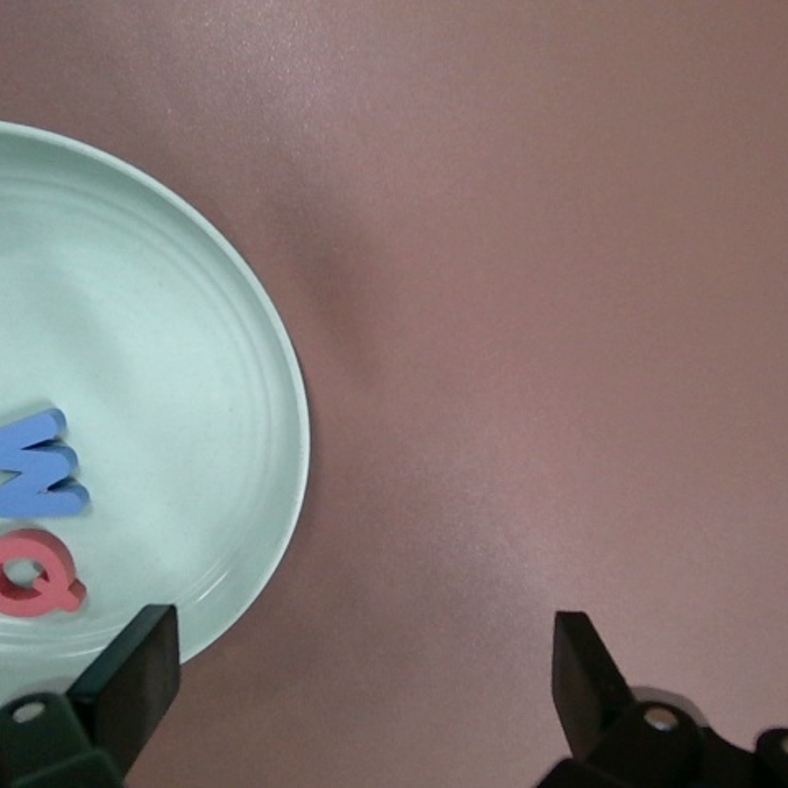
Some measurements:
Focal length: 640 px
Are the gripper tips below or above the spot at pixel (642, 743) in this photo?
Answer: above
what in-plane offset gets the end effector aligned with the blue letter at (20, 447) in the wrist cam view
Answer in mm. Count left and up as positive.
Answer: 124, 41
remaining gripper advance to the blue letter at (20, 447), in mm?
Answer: 58
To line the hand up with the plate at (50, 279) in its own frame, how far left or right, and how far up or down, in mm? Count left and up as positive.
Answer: 113, 99
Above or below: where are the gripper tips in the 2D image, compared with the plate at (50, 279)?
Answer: below
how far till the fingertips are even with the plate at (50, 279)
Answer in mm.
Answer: 62
